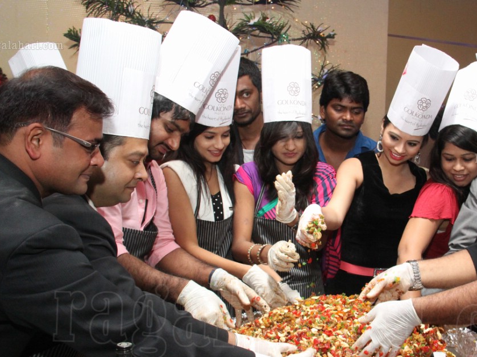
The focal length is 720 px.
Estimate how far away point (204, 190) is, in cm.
244.1
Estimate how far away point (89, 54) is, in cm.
198.8
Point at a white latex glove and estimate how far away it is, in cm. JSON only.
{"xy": [386, 331], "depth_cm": 169.5}
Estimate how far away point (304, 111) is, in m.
2.52
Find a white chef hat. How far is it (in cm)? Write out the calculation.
Pixel: (120, 71)
Edge pixels: (107, 19), (138, 137)
Size in the image = sqrt((138 - 107)^2 + (137 - 19)^2) = 122 px
Real size ≈ 33.8 cm
Distance = focal length * real size / size in the image = 720 * 33.8 / 122 = 199.5 cm
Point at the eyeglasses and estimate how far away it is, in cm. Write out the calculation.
Pixel: (75, 139)
Edge pixels: (42, 125), (96, 148)
Size in the image = sqrt((96 - 42)^2 + (148 - 125)^2) = 59 px
Real size ≈ 12.6 cm
Distance = focal length * real size / size in the image = 720 * 12.6 / 59 = 153.8 cm
